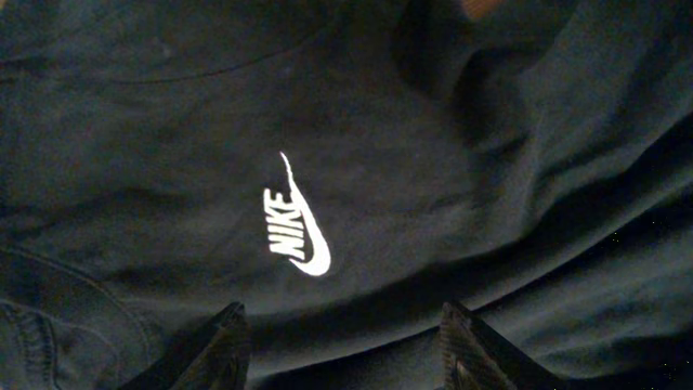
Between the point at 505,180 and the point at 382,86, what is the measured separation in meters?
0.064

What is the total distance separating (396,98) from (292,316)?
0.339 ft

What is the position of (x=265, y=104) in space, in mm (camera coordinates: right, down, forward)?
(-34, -37, 144)

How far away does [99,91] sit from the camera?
5.62 inches

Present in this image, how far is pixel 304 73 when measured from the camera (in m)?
0.142

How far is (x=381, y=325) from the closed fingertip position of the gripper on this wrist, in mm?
65

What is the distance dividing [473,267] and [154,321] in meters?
0.142

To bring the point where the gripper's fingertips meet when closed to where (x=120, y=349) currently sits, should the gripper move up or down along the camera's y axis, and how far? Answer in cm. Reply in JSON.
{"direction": "down", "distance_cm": 3.5}

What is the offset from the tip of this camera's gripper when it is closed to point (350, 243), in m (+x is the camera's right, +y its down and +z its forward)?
(0.002, -0.013, 0.055)

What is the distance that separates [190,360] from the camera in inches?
2.50

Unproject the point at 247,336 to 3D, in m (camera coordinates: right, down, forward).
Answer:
(-0.028, 0.039, 0.097)

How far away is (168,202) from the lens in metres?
0.148

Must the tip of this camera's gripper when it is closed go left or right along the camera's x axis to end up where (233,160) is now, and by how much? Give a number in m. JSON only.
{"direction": "left", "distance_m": 0.047}

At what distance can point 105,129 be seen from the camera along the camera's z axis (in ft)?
0.474

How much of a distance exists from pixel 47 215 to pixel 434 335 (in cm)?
17.5

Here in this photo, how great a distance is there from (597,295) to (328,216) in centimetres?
12.3

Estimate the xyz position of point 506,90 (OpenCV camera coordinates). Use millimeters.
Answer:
(65, -43, 143)

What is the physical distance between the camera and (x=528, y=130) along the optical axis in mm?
145

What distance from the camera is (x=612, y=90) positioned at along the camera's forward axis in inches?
5.63

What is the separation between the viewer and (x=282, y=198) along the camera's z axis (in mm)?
148

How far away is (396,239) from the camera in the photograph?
0.492ft

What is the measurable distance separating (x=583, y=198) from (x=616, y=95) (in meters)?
0.044
